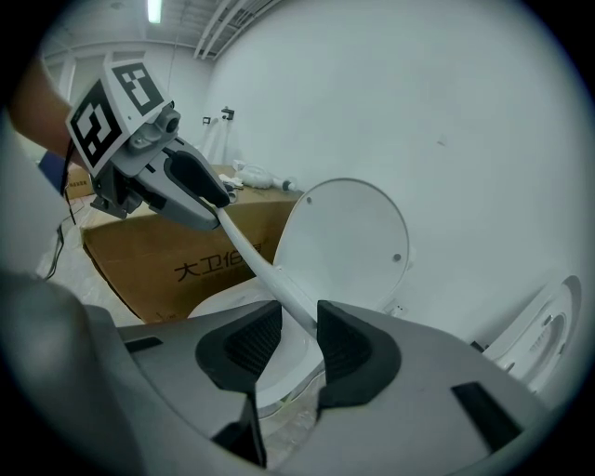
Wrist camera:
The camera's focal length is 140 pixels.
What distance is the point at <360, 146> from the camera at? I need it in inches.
18.7 inches
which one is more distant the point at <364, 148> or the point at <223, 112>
the point at <223, 112>
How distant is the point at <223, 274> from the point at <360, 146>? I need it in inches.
29.5 inches
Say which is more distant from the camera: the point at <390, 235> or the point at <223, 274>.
the point at <223, 274>
